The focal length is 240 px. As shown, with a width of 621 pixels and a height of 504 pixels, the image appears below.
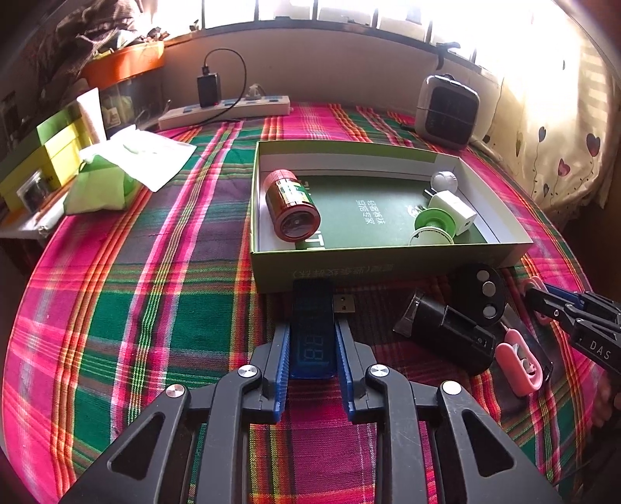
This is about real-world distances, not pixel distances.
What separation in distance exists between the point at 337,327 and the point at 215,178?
19.2 cm

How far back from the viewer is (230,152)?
0.252 metres

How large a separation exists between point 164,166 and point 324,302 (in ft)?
0.760

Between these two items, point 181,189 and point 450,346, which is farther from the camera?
point 181,189

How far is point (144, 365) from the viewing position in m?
0.105

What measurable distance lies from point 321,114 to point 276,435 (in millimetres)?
477

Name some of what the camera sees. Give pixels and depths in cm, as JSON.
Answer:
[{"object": "green box", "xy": [388, 268], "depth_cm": 13.6}]

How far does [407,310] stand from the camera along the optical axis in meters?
0.120

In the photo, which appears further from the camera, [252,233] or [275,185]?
[275,185]

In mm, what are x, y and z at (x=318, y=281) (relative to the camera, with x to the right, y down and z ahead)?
(5, 10, 136)

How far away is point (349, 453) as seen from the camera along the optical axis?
0.088 metres

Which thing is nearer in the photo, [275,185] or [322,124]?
[275,185]

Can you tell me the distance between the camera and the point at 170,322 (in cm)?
12.4

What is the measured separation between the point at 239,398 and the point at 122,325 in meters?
0.114

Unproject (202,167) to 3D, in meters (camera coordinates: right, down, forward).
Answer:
(-0.122, -0.109, 0.236)

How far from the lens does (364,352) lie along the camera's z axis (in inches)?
3.57

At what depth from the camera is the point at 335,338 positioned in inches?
4.48

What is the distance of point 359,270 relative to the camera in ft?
0.439
